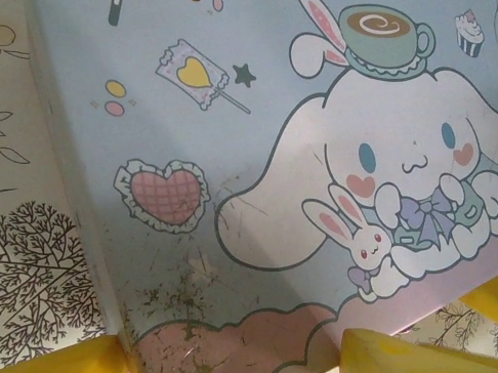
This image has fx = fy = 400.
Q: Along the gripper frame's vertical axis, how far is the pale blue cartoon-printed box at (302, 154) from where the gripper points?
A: up: 1.6 inches
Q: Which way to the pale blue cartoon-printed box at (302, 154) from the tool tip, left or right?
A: right
